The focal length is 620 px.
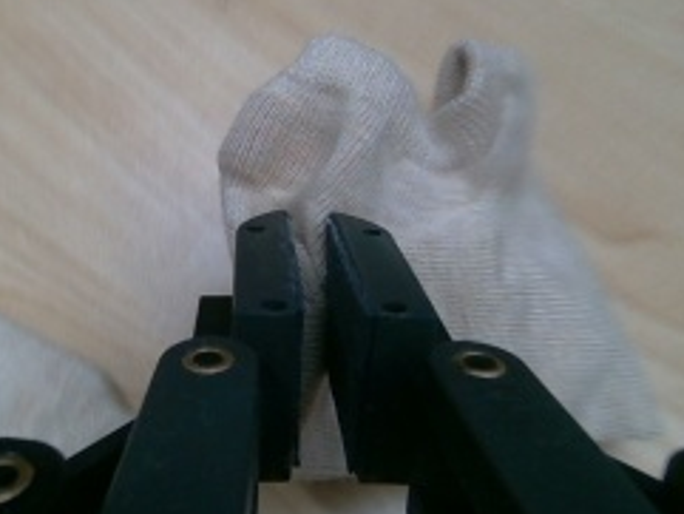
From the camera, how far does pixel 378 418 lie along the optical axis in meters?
0.08

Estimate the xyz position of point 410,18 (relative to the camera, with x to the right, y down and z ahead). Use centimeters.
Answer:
(2.1, -7.4, 19.5)

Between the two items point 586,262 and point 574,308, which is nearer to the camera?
point 574,308

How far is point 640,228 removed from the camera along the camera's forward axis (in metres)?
0.17

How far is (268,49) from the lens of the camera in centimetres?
17.6

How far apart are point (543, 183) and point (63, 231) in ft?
0.40

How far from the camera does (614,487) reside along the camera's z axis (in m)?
0.06

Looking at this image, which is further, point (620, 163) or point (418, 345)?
point (620, 163)

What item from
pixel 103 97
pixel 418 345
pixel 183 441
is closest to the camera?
pixel 183 441

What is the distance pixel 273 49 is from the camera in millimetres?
177

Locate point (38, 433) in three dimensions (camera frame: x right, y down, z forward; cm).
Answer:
(-5.7, 3.3, 10.9)

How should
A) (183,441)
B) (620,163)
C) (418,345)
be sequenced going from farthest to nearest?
(620,163)
(418,345)
(183,441)

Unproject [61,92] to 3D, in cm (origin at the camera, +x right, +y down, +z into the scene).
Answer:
(-7.4, -4.4, 15.4)

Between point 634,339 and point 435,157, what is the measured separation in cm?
6.2

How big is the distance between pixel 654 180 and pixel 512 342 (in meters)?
0.09

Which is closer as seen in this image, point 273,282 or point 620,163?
point 273,282

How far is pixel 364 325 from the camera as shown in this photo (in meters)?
0.08

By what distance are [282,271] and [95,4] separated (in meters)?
0.13

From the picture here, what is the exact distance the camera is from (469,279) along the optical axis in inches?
5.15

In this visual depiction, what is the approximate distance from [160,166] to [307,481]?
8.2 centimetres

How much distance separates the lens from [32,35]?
161 millimetres

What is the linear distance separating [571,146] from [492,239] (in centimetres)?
6.1

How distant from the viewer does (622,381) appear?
0.13 metres
